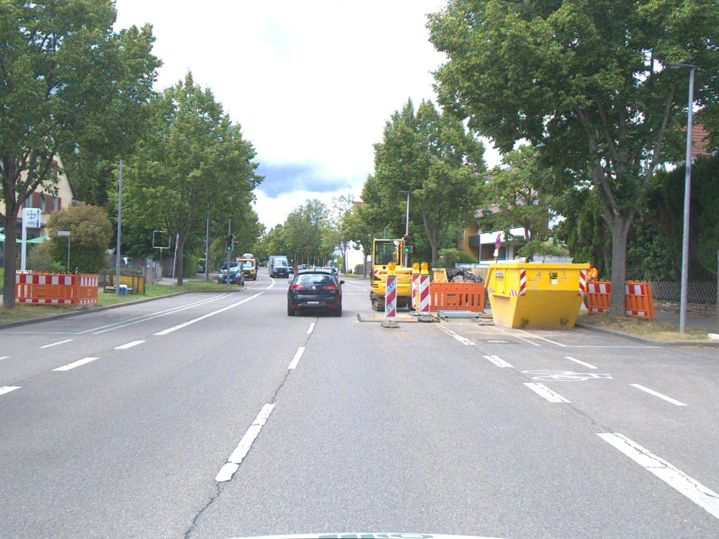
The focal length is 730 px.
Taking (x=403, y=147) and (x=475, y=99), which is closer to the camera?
(x=475, y=99)

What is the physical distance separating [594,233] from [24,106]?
22153 mm

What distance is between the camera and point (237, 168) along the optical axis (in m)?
41.1

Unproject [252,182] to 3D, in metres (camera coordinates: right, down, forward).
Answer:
(-6.14, -4.78, 41.62)

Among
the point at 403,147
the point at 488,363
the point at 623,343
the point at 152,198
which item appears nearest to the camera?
the point at 488,363

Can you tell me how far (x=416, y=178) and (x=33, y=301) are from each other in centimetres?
3068

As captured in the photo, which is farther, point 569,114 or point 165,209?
point 165,209

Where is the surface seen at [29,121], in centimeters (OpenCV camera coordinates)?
(-843, -360, 1828)

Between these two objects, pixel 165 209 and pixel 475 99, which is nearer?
pixel 475 99

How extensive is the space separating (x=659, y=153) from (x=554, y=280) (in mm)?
4345

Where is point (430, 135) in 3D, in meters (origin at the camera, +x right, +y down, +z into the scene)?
(4.84, -8.69, 49.44)

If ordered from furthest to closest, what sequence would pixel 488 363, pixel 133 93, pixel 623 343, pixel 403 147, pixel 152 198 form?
1. pixel 403 147
2. pixel 152 198
3. pixel 133 93
4. pixel 623 343
5. pixel 488 363

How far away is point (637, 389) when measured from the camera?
9.58m

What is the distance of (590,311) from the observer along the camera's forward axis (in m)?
21.8

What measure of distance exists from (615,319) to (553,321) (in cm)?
175

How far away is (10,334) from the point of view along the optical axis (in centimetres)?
1598

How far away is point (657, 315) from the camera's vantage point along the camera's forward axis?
22.6 meters

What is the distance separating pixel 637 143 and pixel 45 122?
15104mm

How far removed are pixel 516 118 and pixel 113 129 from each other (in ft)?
42.4

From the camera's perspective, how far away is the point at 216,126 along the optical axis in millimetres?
42349

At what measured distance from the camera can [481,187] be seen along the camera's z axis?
4653 centimetres

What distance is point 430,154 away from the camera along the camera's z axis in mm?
48527

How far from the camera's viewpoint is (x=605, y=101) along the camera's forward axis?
64.9 feet
